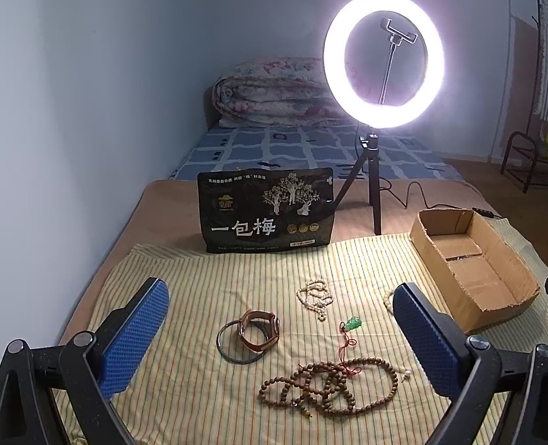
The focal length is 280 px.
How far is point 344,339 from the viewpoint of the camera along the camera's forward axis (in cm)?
34.5

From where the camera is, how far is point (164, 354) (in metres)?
0.322

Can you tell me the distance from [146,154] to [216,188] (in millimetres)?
349

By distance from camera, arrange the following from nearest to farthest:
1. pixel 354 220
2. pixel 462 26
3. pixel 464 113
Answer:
pixel 354 220 < pixel 462 26 < pixel 464 113

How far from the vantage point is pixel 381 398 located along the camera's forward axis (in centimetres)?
26.7

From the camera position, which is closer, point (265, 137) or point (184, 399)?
point (184, 399)

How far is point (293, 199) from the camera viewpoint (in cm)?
47.2

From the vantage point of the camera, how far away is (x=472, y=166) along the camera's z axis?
1691 mm

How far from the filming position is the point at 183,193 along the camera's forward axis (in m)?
0.678

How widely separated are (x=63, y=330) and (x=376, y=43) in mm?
1945

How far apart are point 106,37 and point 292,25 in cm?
127.2

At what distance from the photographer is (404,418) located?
239 millimetres

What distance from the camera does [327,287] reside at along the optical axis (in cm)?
42.7

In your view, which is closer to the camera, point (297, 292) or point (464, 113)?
point (297, 292)

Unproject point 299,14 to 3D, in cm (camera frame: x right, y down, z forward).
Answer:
(14.7, -119.7, 125.1)

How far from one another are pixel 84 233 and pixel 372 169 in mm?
570

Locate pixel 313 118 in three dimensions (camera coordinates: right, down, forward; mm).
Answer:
(186, -491, 1225)

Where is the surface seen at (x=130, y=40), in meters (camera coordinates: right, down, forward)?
(-0.348, -0.428, 0.485)

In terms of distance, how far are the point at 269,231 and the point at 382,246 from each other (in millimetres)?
221

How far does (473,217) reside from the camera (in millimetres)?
485

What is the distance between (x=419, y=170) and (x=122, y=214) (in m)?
0.904

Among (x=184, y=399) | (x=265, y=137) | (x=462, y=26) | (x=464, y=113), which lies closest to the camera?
(x=184, y=399)

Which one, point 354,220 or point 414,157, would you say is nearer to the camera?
point 354,220
